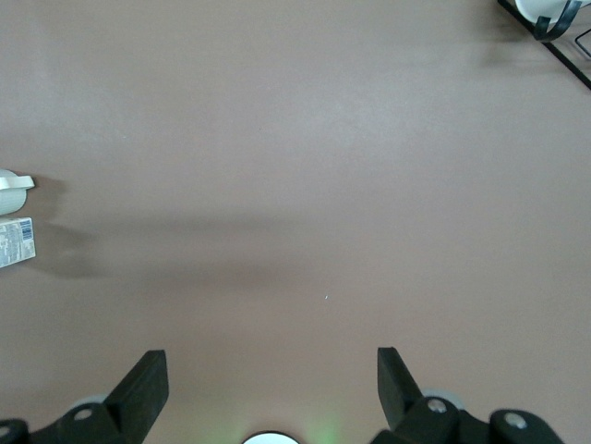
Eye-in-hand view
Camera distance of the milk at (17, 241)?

600 mm

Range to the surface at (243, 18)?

560 mm

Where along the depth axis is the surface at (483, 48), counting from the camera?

559 mm

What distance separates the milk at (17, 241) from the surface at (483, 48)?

829 mm

